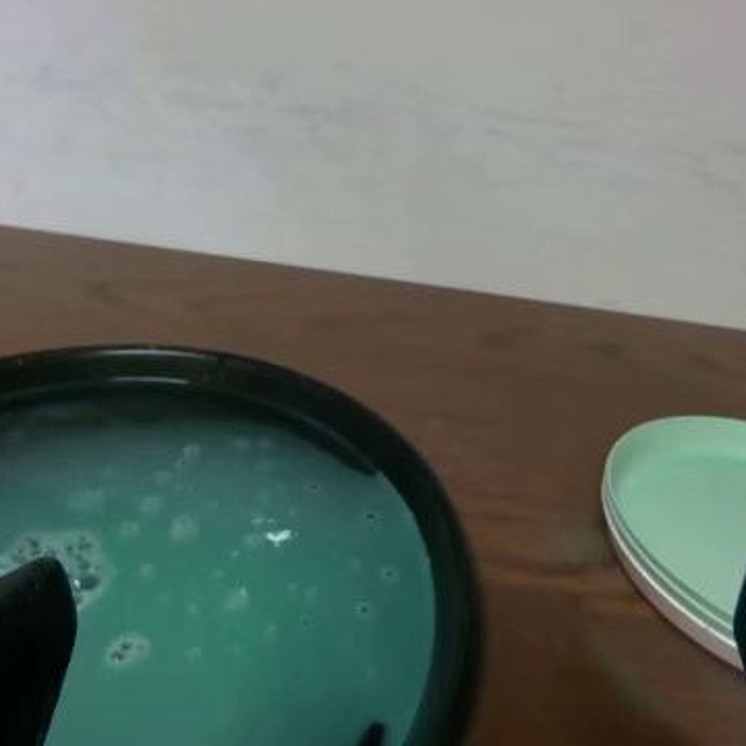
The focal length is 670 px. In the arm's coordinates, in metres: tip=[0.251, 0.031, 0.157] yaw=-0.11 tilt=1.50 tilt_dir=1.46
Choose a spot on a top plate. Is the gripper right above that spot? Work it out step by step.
Top plate: pixel (728, 490)
Going straight down, the gripper lands: below the image
Gap right in the image: about 0.201 m
Gap up in the image: about 0.240 m
Image right, in the arm's axes = (cos(yaw), sin(yaw)) = (cos(-0.11), sin(-0.11)) = (0.994, -0.110)
Image up, in the arm's axes = (-sin(yaw), cos(yaw)) = (0.110, 0.994)
Move = gap right * image right + gap up * image up = 0.201 * (0.994, -0.110) + 0.240 * (0.110, 0.994) = (0.226, 0.216) m
New position = tip + move = (0.251, 0.031) + (0.226, 0.216) = (0.477, 0.247) m
Distance to move = sqrt(0.226^2 + 0.216^2) = 0.313 m
Lined up (within 0.02 m)? 0.313 >= 0.02, so no
